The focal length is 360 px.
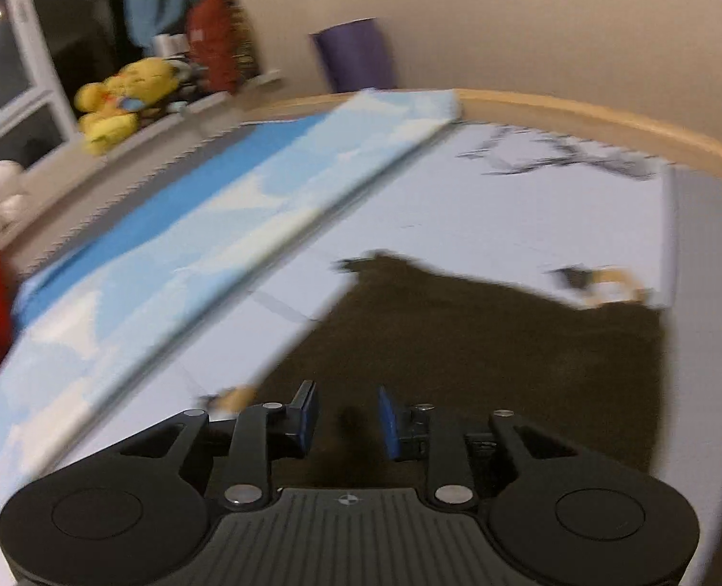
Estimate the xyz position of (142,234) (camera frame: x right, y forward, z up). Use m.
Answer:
(-0.397, 0.561, 0.110)

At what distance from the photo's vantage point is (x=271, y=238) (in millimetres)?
405

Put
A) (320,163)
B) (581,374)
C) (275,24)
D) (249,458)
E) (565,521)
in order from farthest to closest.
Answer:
(275,24), (320,163), (581,374), (249,458), (565,521)

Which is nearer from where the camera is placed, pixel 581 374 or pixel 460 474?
pixel 460 474

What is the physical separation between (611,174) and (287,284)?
0.406 m

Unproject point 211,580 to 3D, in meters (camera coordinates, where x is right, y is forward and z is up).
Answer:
(-0.020, 0.034, -0.039)

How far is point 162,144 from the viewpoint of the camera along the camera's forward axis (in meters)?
0.870

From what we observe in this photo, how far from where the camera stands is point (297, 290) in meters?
0.329

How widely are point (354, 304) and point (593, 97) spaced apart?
82.4 centimetres

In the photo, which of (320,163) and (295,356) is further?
(320,163)

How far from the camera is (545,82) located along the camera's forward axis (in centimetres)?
70.0

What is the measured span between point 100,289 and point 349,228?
0.386m

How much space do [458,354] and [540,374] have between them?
5.7 centimetres

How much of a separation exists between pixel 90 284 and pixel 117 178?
0.540 meters

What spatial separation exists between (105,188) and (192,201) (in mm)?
463

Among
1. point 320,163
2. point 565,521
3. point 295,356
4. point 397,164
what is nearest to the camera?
point 565,521

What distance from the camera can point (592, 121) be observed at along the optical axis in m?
0.377

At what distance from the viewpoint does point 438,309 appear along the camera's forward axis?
10.37 inches

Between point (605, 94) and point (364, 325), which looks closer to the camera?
point (364, 325)

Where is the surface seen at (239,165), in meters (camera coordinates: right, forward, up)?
(-0.256, 0.698, 0.274)

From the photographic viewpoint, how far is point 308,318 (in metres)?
0.298

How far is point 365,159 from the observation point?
0.505m

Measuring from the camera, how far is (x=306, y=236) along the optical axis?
0.396 meters
